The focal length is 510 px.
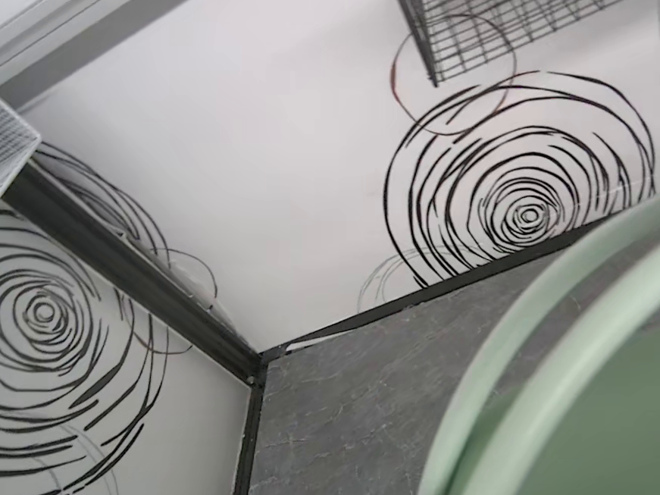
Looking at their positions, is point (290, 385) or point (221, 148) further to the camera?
point (290, 385)

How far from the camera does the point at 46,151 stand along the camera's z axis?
0.59 meters

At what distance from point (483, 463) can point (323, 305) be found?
0.64 m

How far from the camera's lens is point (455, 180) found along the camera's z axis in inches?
22.24

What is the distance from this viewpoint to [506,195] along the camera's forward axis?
22.31 inches

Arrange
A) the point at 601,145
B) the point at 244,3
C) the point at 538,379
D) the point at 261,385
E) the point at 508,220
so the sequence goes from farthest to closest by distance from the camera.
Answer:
the point at 261,385 → the point at 508,220 → the point at 601,145 → the point at 244,3 → the point at 538,379

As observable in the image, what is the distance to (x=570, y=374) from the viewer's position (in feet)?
0.20

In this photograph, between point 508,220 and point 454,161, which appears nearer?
point 454,161

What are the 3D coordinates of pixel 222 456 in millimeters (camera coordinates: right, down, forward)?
(-127, 247, 670)

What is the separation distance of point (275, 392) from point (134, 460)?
6.46 inches

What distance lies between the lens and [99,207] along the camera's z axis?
63.7cm

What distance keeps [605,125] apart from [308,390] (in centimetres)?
44.6

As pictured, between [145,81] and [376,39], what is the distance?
22.0 centimetres

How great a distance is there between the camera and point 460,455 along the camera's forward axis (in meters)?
0.08

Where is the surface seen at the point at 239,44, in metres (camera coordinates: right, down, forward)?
(-0.075, -0.170, 0.490)

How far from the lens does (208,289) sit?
709 millimetres

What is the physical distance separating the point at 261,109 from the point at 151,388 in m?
0.32

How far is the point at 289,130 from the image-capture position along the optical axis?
546 mm

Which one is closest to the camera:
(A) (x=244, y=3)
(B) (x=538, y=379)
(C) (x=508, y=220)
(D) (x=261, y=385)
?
(B) (x=538, y=379)

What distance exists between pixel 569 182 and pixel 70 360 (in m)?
0.56

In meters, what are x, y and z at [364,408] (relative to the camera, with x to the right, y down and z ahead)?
(0.043, 0.169, 0.565)

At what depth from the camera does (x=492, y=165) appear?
54.6 centimetres

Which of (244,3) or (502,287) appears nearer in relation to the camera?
(244,3)
